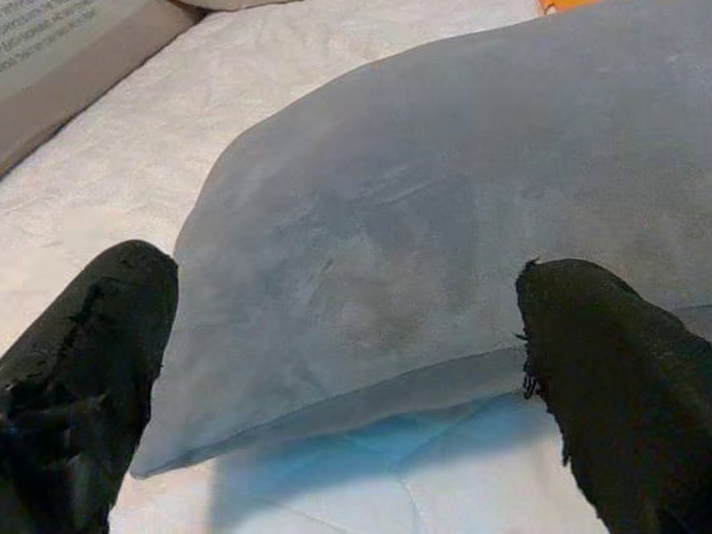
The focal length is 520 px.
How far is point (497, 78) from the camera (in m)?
0.220
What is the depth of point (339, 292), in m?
0.203
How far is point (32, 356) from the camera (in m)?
0.064
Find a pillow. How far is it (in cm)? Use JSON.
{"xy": [361, 232], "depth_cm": 20.5}
